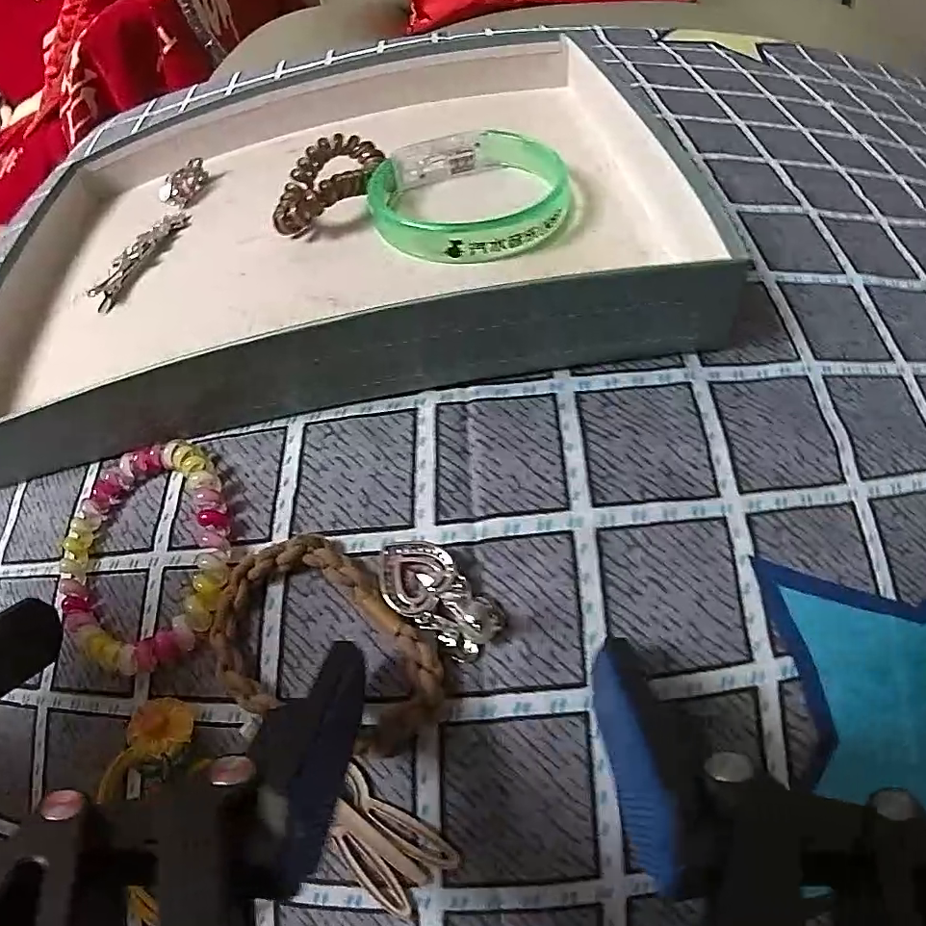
Q: Suppose a light puff of air blows the blue star near x=922, y=700 slightly toward the camera's left. Do the blue star near x=922, y=700 and the silver hair clip near x=424, y=587 end up further apart or closer together? Answer in JSON.
A: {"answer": "closer together"}
Q: To spot the tray near x=200, y=361 near the beginning of an edge-to-edge sweep of the photo, should the sweep begin at the left or right edge? Answer in JSON.
A: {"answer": "left"}
Q: Would turning the camera left swing it toward or away from the tray near x=200, y=361? Answer in JSON.
A: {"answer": "toward"}
Q: Facing the lens head-on, would the blue star near x=922, y=700 be off to your right or left? Answer in JSON.
A: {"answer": "left"}
